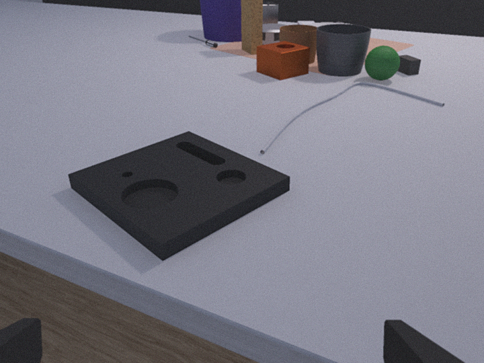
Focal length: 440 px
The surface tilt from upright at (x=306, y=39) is 2°.
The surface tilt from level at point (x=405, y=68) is 90°.
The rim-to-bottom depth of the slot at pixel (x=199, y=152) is 1.4 cm.
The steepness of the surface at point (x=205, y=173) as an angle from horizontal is 0°.
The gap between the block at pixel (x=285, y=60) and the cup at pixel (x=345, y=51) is 1.6 cm.
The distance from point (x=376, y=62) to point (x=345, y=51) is 5.9 cm.
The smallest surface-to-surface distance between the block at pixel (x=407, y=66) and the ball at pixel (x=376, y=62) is 3.2 cm.
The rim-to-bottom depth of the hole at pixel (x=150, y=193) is 1.0 cm.
